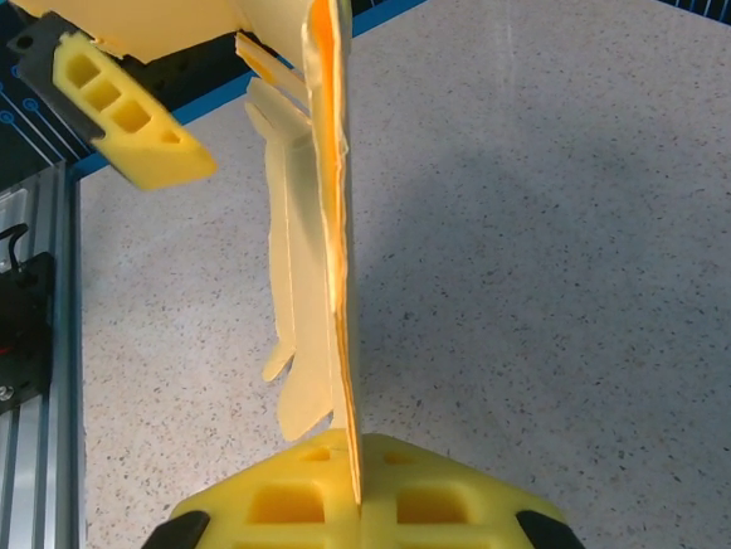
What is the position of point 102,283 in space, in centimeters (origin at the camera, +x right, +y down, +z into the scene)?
(-27.8, 1.0, 51.2)

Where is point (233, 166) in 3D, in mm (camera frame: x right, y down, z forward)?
(-156, -127, 576)

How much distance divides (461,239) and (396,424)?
0.542 ft

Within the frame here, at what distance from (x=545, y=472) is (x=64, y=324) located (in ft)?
1.510

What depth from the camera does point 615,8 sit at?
558 millimetres

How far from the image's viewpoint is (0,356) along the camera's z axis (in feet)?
1.520

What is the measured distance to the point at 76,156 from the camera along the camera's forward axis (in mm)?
721

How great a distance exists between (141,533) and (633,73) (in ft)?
1.903

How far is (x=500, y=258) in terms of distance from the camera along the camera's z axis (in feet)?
1.287

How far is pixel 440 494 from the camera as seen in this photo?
71 millimetres

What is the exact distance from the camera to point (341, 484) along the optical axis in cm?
7.0

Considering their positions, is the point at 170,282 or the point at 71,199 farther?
the point at 71,199

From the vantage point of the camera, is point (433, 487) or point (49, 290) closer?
point (433, 487)

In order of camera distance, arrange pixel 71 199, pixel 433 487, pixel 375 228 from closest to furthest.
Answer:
pixel 433 487 → pixel 375 228 → pixel 71 199

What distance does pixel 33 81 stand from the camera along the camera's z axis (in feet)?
0.535

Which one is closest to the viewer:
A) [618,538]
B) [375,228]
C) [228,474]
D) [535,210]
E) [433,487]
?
[433,487]

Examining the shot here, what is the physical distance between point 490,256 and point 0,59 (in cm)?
65.5

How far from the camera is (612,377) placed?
0.314 m

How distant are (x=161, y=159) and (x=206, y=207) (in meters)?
0.385

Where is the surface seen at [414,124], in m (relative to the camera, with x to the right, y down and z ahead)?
(0.053, -0.162, 0.531)

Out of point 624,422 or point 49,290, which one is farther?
point 49,290

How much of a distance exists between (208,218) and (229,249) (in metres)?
0.066

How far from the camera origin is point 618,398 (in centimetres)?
30.5
